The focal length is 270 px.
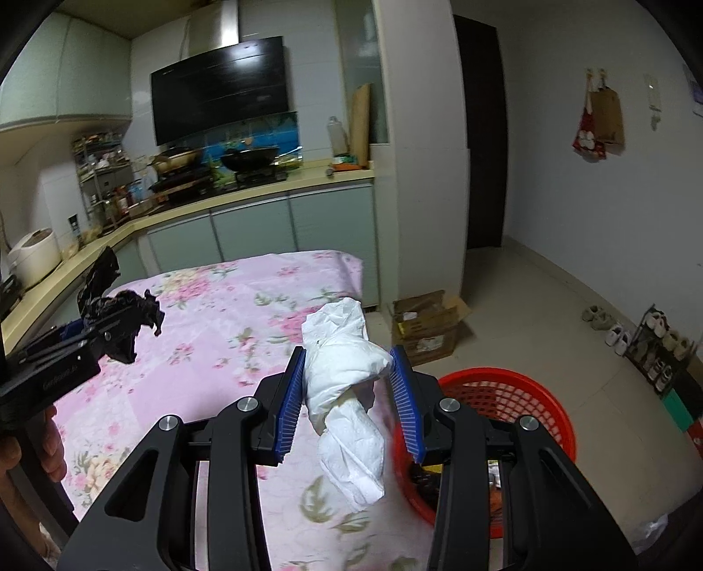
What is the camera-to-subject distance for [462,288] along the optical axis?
163.0 centimetres

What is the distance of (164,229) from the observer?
1.026 meters

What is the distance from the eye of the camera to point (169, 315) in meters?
0.425

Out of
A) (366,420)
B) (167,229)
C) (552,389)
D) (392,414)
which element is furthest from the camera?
(167,229)

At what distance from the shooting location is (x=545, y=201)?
5.084 ft

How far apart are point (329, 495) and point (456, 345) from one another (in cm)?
117.1

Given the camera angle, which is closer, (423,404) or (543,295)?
(423,404)

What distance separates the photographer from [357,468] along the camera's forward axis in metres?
0.073

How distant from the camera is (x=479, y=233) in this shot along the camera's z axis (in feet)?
6.860

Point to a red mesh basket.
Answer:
(527, 395)

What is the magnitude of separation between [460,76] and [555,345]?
52.00 inches

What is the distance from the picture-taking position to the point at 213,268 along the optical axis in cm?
56.3

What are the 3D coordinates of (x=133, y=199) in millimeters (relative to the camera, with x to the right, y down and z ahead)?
(-1306, -544, 1185)

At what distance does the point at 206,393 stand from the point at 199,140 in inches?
64.34

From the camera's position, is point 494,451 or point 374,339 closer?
point 494,451

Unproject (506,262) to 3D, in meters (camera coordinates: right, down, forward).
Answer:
(1.240, -0.204, 1.865)

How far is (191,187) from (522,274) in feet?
7.096

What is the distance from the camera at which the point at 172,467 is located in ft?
0.150
